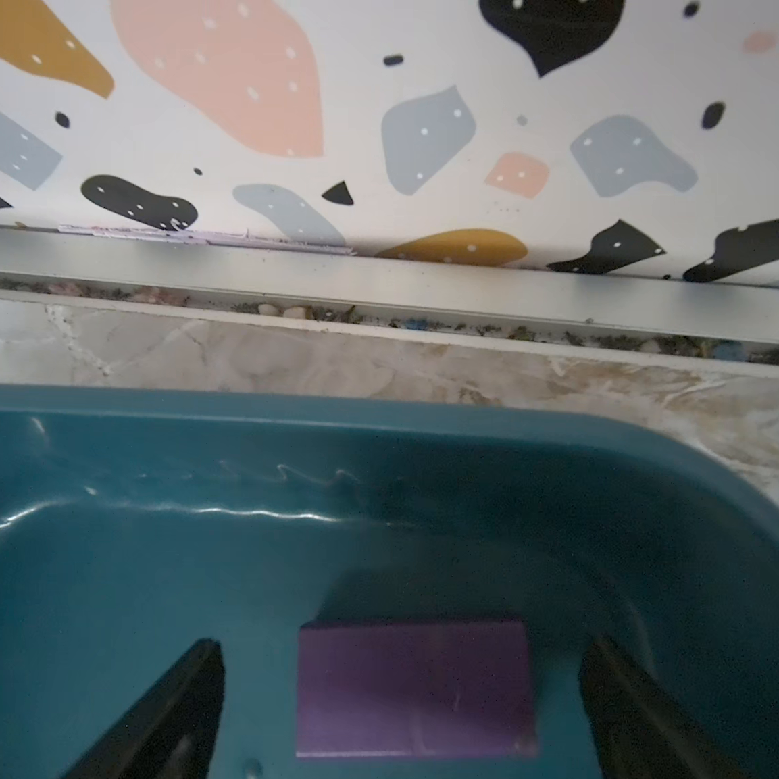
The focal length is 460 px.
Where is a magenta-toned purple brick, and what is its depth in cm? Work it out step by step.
Position in the image: (403, 688)
Edge pixels: (297, 693), (531, 688)
Span in pixels = √((531 - 297)² + (693 - 688)²) = 234 px
Real span ≈ 6.1 cm
Distance from the camera = focal length · real span / span in pixels = 460 · 6.1 / 234 = 12.0 cm
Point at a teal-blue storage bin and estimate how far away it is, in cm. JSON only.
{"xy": [11, 538], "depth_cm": 14.9}
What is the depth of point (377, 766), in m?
0.126
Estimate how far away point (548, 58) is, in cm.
11.7
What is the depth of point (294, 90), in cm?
13.7
